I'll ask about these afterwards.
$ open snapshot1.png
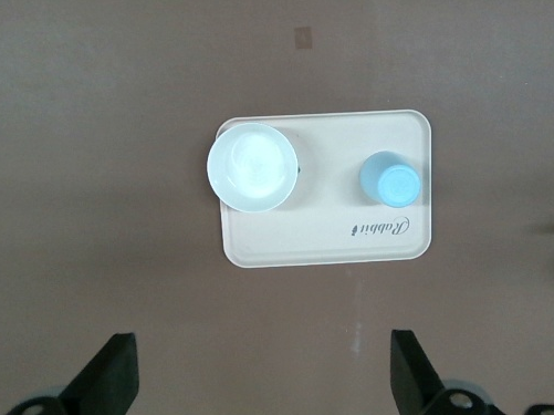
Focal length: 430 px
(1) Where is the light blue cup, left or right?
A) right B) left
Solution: A)
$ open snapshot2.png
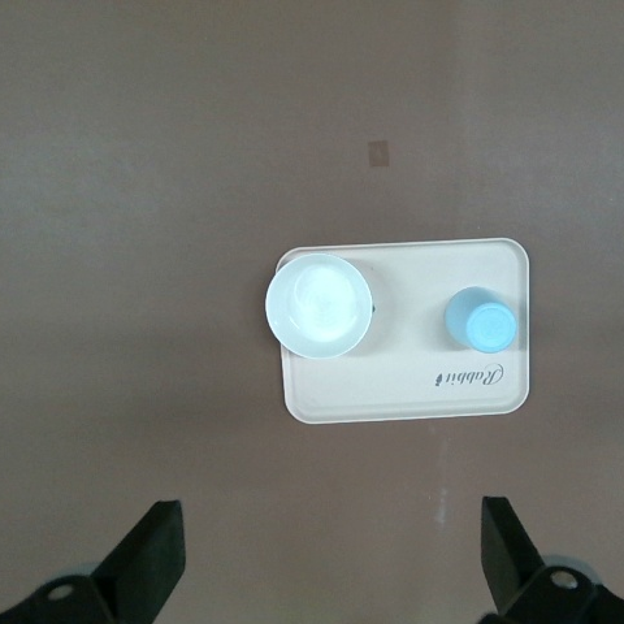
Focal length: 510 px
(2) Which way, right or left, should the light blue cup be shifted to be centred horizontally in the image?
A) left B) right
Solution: A)
